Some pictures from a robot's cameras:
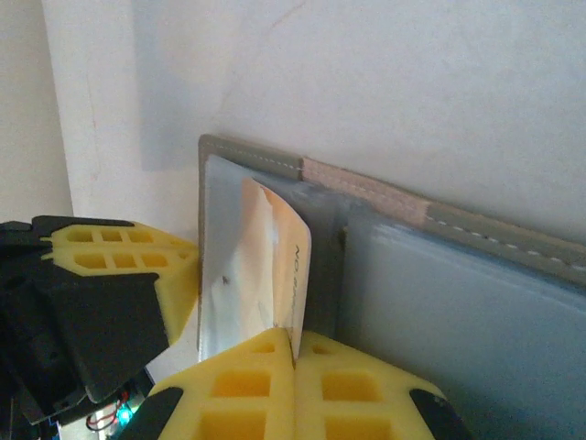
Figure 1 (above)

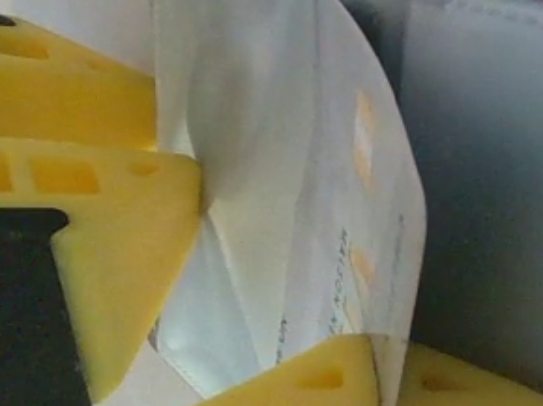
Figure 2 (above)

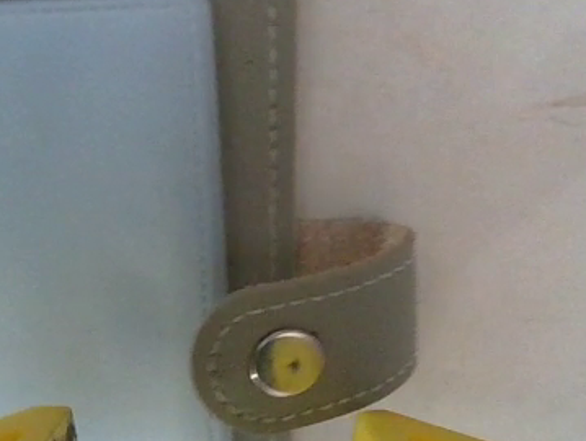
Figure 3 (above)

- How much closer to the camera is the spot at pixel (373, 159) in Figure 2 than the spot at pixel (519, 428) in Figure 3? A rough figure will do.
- 3 centimetres
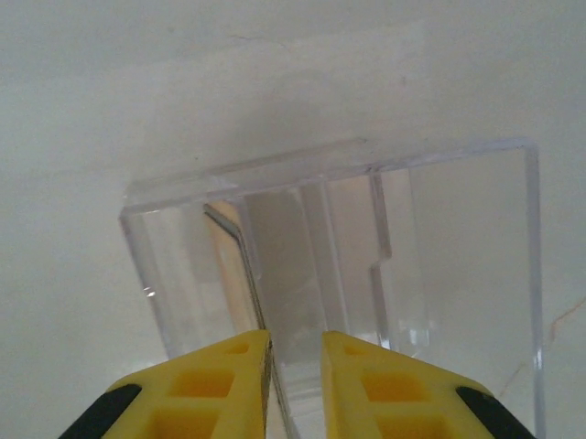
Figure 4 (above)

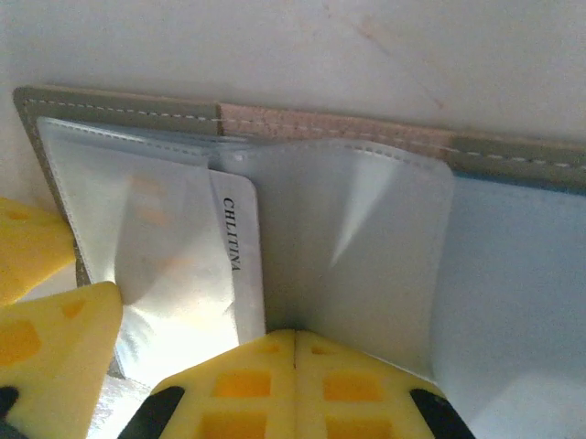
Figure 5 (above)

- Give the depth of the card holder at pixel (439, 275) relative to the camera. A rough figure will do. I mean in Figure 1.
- Around 7 centimetres
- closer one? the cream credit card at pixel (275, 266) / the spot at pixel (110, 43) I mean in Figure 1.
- The cream credit card at pixel (275, 266)
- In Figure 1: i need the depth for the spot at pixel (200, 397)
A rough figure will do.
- Around 6 centimetres
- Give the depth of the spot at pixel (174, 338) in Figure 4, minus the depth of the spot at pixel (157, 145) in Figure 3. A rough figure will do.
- 6 centimetres
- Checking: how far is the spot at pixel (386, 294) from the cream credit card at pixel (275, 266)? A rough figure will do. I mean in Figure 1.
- Around 3 centimetres
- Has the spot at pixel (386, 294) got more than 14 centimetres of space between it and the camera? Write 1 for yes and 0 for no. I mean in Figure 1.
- 0
